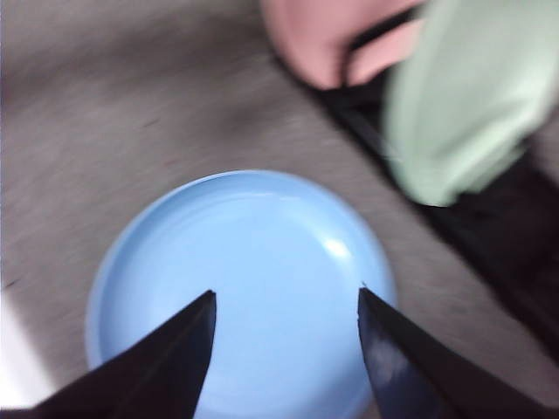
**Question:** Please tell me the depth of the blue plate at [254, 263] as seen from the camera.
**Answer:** around 29.7 cm

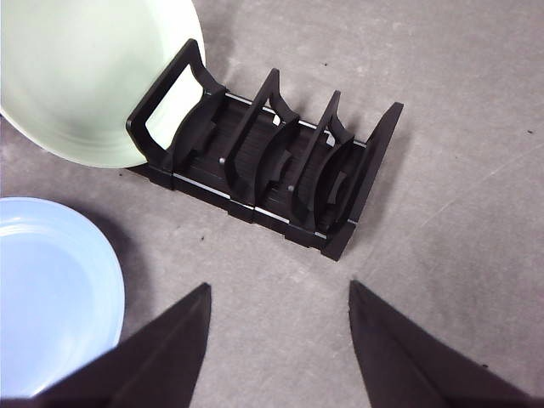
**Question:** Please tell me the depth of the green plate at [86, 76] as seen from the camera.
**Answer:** around 32.0 cm

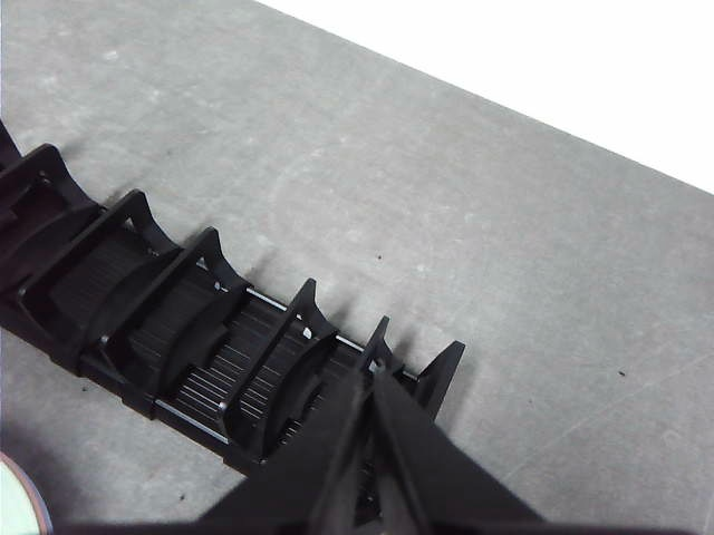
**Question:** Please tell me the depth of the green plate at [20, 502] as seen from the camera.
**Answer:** around 28.2 cm

